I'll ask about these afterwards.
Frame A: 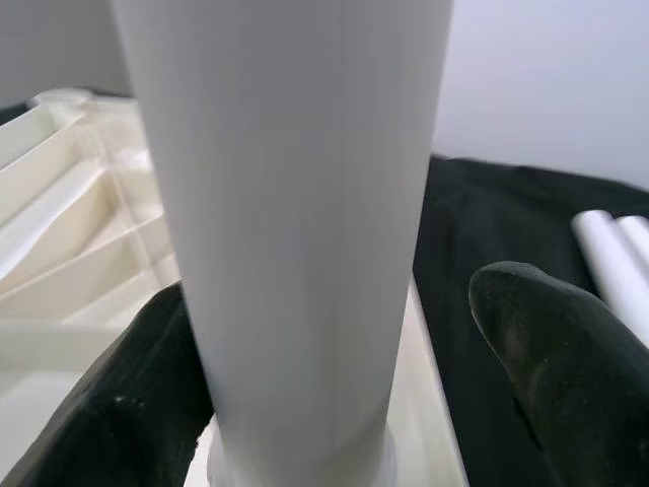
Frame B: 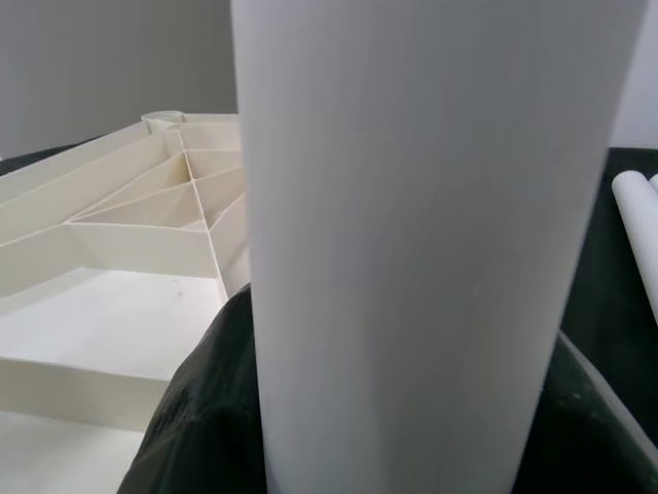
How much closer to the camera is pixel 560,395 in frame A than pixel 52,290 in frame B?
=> 20.9 cm
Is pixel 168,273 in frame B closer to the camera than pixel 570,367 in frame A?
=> no
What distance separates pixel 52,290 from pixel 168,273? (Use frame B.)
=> 7.5 cm
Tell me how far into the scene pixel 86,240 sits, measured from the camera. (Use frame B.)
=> 28.1 cm
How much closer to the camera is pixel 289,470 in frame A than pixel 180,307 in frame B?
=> 18.6 cm
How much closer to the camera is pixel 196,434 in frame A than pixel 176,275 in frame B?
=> 21.8 cm
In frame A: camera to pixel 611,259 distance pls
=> 27.6 cm
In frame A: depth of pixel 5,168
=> 28.4 cm
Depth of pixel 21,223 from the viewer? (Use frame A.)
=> 26.6 cm
